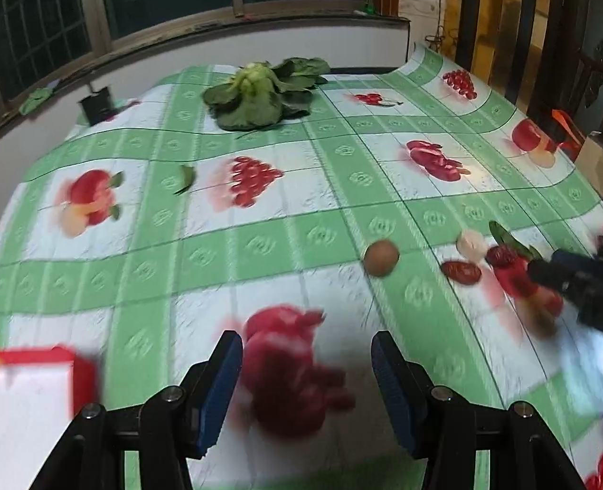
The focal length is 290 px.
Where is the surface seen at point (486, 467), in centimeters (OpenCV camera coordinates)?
(10.4, 12.3, 10.3)

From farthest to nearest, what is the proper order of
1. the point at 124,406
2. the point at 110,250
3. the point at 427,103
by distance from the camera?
the point at 427,103
the point at 110,250
the point at 124,406

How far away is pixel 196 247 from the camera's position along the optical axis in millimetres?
226

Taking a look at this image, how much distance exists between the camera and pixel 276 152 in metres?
0.317

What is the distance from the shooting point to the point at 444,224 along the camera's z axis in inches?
9.06

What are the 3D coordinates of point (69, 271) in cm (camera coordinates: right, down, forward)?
(-21.9, 2.2, 21.1)

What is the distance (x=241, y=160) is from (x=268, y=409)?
25.2 cm

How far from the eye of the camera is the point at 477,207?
0.244m

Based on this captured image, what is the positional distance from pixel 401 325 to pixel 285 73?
0.406m

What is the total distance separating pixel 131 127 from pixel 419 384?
40.1 cm

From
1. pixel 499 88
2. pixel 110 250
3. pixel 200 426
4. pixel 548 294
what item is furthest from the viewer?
pixel 499 88

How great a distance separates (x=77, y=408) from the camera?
11.5cm

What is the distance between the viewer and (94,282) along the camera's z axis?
0.209m

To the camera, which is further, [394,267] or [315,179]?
[315,179]

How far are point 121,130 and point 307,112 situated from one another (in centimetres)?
25.6

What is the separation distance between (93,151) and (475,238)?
415mm

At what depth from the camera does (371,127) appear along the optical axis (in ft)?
1.155

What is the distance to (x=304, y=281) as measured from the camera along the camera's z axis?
198mm

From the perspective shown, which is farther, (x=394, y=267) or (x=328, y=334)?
(x=394, y=267)

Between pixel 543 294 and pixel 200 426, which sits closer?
pixel 200 426

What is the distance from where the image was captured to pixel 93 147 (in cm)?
28.5

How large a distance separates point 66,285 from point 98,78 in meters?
1.155

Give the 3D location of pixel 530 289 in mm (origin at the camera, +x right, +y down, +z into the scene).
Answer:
(183, 33, 179)
